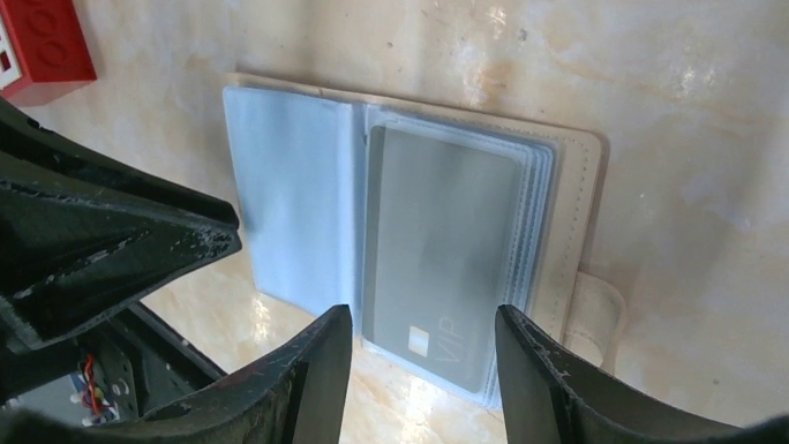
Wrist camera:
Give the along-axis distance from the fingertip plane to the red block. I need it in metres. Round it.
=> 0.18 m
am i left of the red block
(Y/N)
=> N
